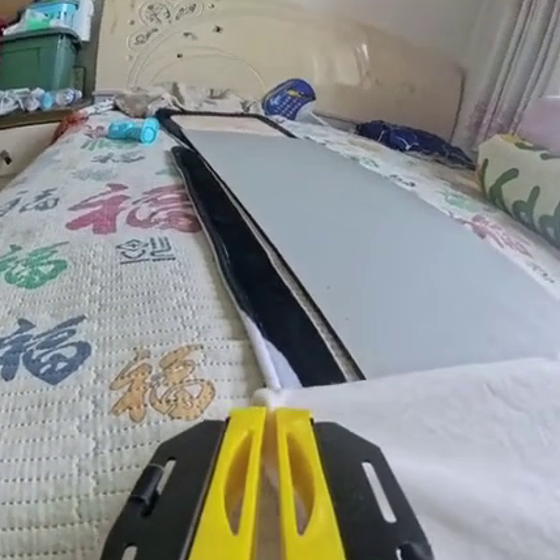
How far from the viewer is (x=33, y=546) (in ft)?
0.448

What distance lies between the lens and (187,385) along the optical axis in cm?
25.8

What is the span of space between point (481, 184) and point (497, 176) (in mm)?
108

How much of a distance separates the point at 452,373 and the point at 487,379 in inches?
1.41

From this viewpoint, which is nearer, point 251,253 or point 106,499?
point 106,499

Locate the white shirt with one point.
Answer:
[541, 534]

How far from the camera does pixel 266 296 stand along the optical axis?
37.2cm

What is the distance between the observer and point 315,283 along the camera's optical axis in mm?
407

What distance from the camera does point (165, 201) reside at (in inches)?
23.98

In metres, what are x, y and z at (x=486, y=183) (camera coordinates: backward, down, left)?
(-1.468, -0.465, -0.865)

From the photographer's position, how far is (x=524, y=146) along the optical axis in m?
1.362

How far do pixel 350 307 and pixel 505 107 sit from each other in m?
2.342

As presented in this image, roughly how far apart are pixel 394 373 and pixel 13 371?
12.61 inches

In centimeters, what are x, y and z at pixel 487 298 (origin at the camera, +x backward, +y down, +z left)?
(-49.6, 1.0, -30.1)

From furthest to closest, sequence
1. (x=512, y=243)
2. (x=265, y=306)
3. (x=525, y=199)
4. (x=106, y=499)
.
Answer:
(x=525, y=199)
(x=512, y=243)
(x=265, y=306)
(x=106, y=499)

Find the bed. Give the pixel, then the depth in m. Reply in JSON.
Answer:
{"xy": [5, 377], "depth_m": 0.239}

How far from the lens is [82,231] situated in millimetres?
483

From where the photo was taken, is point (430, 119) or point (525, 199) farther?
point (430, 119)

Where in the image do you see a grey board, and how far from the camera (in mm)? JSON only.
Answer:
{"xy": [410, 273], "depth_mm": 496}

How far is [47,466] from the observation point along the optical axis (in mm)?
181
